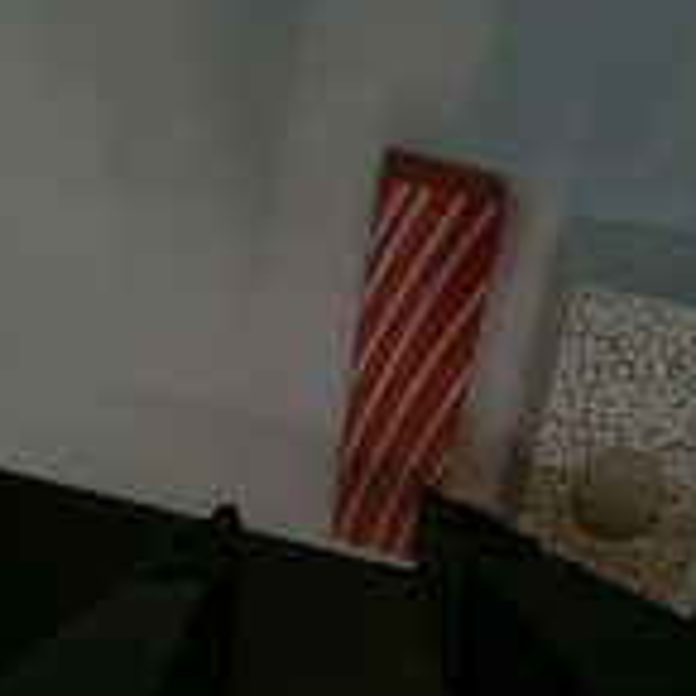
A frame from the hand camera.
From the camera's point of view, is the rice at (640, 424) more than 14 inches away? no
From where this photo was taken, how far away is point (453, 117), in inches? 6.0 inches
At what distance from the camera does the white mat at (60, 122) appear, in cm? 16.9 centimetres
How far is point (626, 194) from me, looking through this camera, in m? 0.150 metres
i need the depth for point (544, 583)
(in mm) 103 millimetres
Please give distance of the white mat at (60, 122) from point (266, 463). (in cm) 7.8 centimetres
